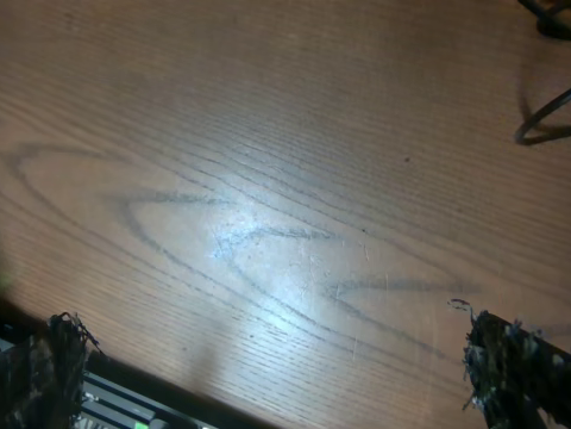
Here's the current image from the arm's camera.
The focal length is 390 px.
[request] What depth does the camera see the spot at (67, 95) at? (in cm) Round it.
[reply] It's about 30 cm away.
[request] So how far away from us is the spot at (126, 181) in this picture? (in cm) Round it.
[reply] Looks like 32 cm.
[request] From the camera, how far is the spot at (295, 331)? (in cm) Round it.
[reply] It's about 33 cm away.
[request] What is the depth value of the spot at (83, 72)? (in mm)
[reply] Roughly 294 mm.
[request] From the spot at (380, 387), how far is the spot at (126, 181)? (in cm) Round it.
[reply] Estimated: 27 cm.
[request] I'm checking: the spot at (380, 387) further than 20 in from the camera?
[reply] no
